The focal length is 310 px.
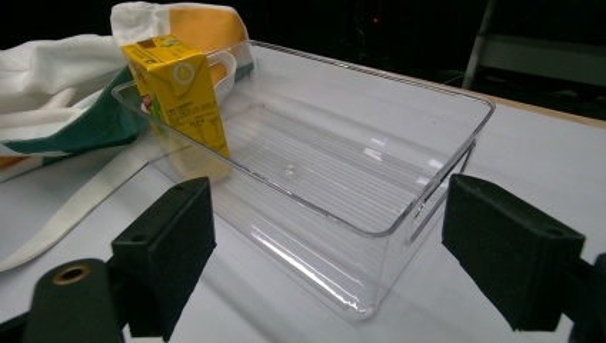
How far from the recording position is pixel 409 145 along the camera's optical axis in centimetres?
32.0

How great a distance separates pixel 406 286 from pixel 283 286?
7.9 centimetres

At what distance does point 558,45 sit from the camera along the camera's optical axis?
1.39 meters

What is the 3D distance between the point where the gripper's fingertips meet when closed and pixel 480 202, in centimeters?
5.0

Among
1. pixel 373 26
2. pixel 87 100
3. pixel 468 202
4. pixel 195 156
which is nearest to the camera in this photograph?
pixel 468 202

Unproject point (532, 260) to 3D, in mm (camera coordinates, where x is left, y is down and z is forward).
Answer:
(-48, 19, 64)

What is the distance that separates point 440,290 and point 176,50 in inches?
9.34

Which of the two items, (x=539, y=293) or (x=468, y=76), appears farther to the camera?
(x=468, y=76)

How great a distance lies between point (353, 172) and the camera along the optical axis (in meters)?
0.29

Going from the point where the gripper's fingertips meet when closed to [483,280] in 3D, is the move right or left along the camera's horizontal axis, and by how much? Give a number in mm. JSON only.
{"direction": "right", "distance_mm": 38}

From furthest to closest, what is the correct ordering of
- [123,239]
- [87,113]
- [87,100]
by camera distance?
[87,100]
[87,113]
[123,239]

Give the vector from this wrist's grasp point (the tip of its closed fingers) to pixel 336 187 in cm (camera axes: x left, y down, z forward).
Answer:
(-2.1, 0.8, 16.0)

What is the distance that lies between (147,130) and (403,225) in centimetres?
22.0

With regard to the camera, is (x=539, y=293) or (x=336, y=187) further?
(x=336, y=187)

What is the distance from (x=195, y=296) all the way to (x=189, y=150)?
0.10 m

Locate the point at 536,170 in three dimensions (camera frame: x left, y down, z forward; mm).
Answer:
(-214, 0, 281)

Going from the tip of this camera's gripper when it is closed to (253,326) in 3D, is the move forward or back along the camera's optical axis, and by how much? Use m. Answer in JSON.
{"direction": "forward", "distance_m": 0.069}

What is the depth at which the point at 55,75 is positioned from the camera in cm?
37.3

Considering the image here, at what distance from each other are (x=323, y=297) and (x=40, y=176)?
0.30 meters

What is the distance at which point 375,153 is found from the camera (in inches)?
12.20

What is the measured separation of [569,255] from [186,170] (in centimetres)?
23.3

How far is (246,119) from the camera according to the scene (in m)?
0.37

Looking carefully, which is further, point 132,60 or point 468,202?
point 132,60

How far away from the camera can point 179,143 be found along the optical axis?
8.47 inches

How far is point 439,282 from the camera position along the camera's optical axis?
200 millimetres

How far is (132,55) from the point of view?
0.21 metres

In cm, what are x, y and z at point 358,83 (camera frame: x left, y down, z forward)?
(-7.8, -12.3, 43.6)
